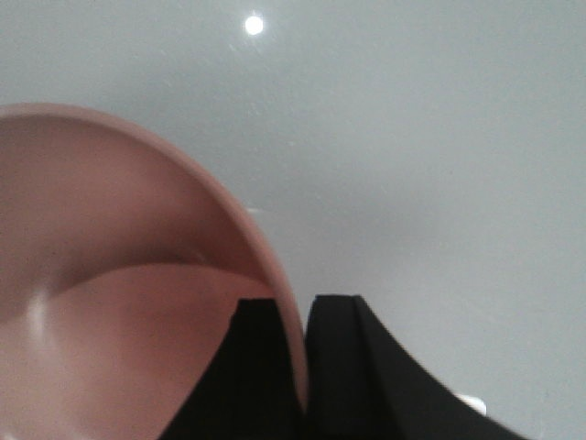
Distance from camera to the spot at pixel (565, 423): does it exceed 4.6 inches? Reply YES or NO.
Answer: YES.
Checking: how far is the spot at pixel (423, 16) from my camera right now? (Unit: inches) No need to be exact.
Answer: ~9 inches.
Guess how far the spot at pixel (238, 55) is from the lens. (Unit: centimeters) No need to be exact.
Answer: ~25 centimeters.
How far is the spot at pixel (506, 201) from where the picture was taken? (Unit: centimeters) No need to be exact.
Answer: ~22 centimeters.
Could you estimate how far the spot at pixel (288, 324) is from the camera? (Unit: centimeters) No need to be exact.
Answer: ~10 centimeters.
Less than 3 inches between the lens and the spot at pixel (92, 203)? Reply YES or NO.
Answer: NO.
